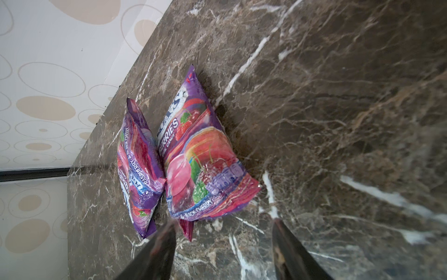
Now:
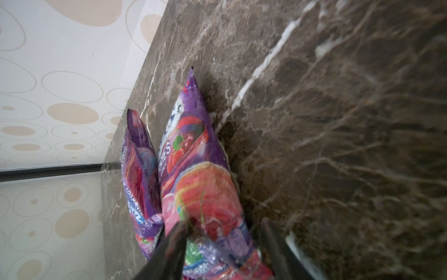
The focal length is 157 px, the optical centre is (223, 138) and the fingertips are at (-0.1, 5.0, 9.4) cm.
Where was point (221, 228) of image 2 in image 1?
[225, 162]
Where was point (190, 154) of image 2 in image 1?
[197, 123]
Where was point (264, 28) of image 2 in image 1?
[247, 40]
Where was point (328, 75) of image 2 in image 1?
[285, 70]
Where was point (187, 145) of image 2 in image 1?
[194, 118]
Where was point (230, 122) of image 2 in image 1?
[222, 104]
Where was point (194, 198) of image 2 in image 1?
[204, 150]
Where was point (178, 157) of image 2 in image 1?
[188, 126]
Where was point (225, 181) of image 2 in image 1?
[224, 139]
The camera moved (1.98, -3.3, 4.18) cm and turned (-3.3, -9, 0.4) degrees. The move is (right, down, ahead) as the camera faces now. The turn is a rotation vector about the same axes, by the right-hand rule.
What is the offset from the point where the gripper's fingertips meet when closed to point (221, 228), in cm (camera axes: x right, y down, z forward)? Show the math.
In image 1: (225, 162)
Lens distortion: small
With the camera's turn undone = (225, 162) rotated by (3.3, 9, -0.4) degrees = (250, 153)
Parallax in y = 153 − 228 = -75 px
Pixels from centre = 153 − 138 = 15 px
Depth = (focal length × move down − pixels from centre × move ahead) ÷ parallax = (157 × (-3.3) − 15 × 4.18) ÷ (-75) = (-518.1 − 62.7) ÷ (-75) = -580.8 ÷ (-75) = 7.7 cm
Right of the camera ≈ -0.1 cm
Down from the camera ≈ 4.2 cm
From the fingertips = (right, down, depth) − fingertips = (-0.1, 4.2, 7.7) − (-0.1, 5.0, 9.4) = (0.0, -0.8, -1.7) cm
Between the fingers? maybe
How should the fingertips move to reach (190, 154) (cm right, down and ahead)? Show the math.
In image 1: (197, 123)
Lens distortion: small
With the camera's turn undone = (197, 123) rotated by (3.3, 9, -0.4) degrees = (222, 114)
Parallax in y = 114 − 154 = -40 px
Pixels from centre = 114 − 138 = -24 px
Depth = (focal length × move down − pixels from centre × move ahead) ÷ parallax = (157 × (-3.3) − (-24) × 4.18) ÷ (-40) = (-518.1 − (-100.32)) ÷ (-40) = -417.78 ÷ (-40) = 10.4 cm
Right of the camera = (x − centre x) × depth ÷ focal length = (190 − 223) × 10.4 ÷ 157 = -2.2 cm
Down from the camera = (y − centre y) × depth ÷ focal length = (154 − 138) × 10.4 ÷ 157 = 1.1 cm
From the fingertips = (right, down, depth) − fingertips = (-2.2, 1.1, 10.4) − (-0.1, 5.0, 9.4) = (-2.1, -3.9, 1.0) cm
Between the fingers? no
